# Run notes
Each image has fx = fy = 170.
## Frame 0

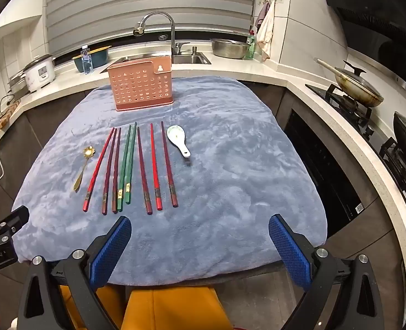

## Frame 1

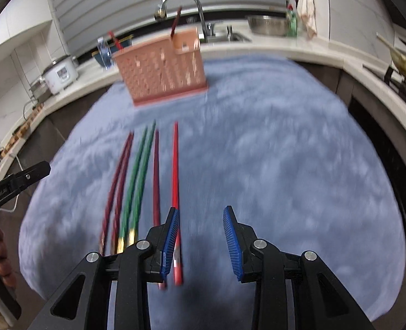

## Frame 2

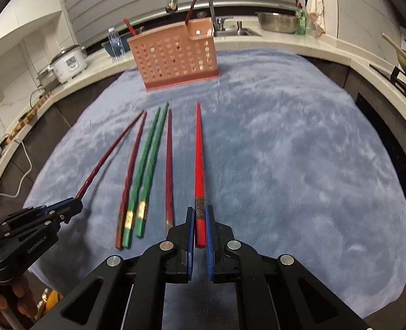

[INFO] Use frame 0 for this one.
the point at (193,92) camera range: 21.9 inches
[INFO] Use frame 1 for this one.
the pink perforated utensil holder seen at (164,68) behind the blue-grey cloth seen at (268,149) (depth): 3.7 inches
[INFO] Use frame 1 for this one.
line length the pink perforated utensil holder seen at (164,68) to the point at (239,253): 13.7 inches
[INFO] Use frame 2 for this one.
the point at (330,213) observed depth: 5.1 inches
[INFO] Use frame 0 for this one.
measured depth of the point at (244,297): 27.4 inches
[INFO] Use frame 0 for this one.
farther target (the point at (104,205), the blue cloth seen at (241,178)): the blue cloth seen at (241,178)
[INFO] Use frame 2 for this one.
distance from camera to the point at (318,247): 4.5 inches
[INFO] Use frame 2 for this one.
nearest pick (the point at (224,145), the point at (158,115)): the point at (224,145)
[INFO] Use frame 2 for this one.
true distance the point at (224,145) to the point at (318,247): 6.2 inches
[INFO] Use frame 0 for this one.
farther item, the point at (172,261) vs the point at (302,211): the point at (302,211)
